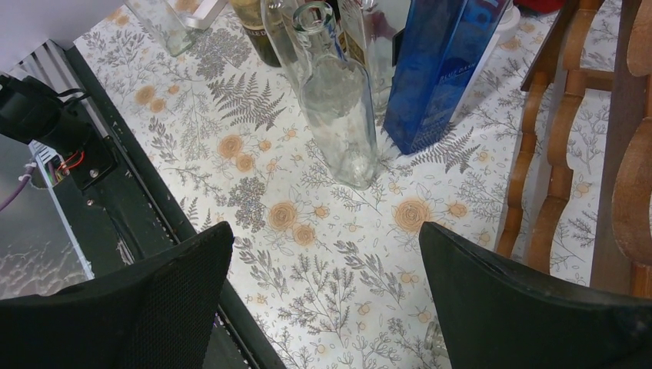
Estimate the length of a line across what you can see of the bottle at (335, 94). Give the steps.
Real size ≈ 6.4 cm
Edge pixels: (299, 100), (370, 90)
Size in the image = √((370 - 299)² + (100 - 90)²) = 72 px
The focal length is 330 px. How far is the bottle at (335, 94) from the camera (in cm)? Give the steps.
Distance = focal length · real size / size in the image = 330 · 6.4 / 72 = 29.3 cm
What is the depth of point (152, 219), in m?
0.493
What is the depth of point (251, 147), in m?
0.506
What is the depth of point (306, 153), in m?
0.484
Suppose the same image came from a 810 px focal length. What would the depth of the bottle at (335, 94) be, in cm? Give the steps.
Distance = focal length · real size / size in the image = 810 · 6.4 / 72 = 72.0 cm
